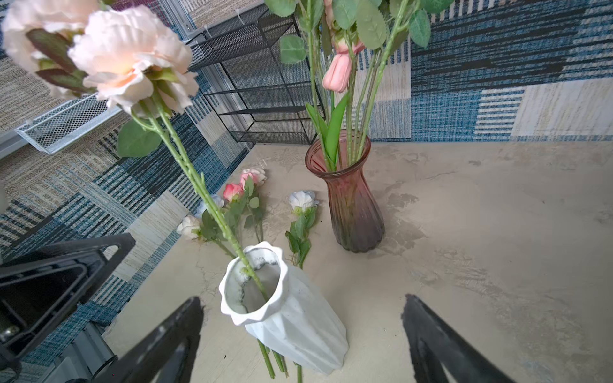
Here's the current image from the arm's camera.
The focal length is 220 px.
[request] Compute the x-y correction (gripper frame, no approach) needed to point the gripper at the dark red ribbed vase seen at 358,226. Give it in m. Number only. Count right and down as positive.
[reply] +0.101, +0.138
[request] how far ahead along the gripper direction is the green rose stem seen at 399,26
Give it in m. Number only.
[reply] 0.211
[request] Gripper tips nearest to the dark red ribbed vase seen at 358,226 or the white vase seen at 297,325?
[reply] white vase
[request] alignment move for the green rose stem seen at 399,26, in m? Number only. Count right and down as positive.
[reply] +0.104, -0.129
